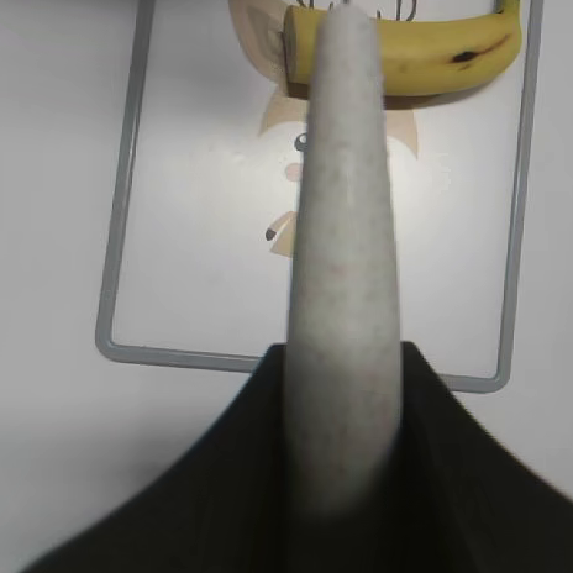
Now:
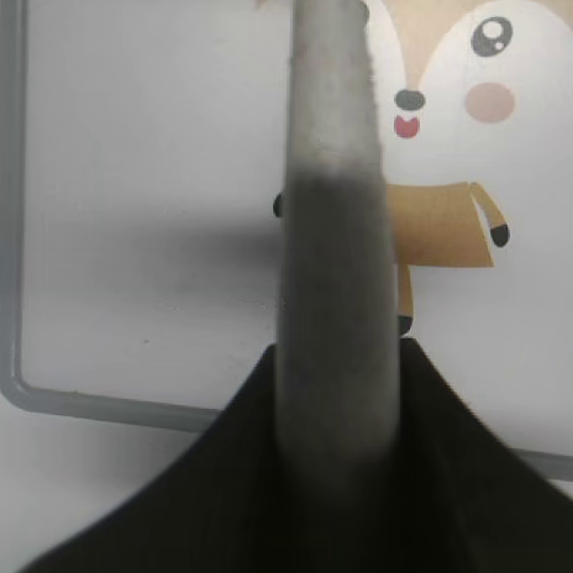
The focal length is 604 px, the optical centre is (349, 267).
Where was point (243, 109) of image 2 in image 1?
[251, 185]
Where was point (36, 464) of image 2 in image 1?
[109, 402]
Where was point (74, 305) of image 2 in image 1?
[148, 293]
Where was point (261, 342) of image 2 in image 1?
[257, 312]
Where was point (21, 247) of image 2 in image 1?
[120, 260]
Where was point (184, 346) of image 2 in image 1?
[213, 316]
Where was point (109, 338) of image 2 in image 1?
[168, 313]
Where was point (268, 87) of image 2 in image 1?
[264, 175]
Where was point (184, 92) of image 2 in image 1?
[220, 177]
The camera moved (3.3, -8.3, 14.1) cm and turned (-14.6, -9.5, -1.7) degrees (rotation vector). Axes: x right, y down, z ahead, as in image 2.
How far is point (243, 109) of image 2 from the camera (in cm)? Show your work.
Same point in image 1: (251, 185)
Lens distortion: small
Without the rotation = (251, 185) rotated by (14.6, 9.5, 1.7) degrees = (354, 19)
Disparity in x = 354 − 243 = 111 px
Pixels from centre = 354 − 349 = 5 px
Depth = (focal length × move right − pixels from centre × move ahead) / disparity = (604 × 3.3 − 5 × 14.1) / 111 = (1993.2 − 70.5) / 111 = 1922.7 / 111 = 17.3 cm
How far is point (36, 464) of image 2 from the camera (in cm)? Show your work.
Same point in image 1: (109, 402)
Lens distortion: small
Without the rotation = (109, 402) rotated by (14.6, 9.5, 1.7) degrees = (222, 238)
Disparity in y = 238 − 464 = -226 px
Pixels from centre = 238 − 267 = -29 px
Depth = (focal length × move down − pixels from centre × move ahead) / disparity = (604 × (-8.3) − (-29) × 14.1) / (-226) = (-5013.2 − (-408.9)) / (-226) = -4604.3 / (-226) = 20.4 cm
